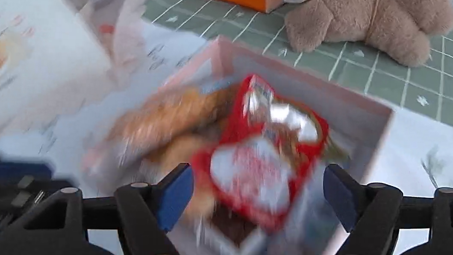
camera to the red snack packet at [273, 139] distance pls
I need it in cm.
25.9 cm
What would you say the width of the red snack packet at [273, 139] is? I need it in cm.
7.8 cm
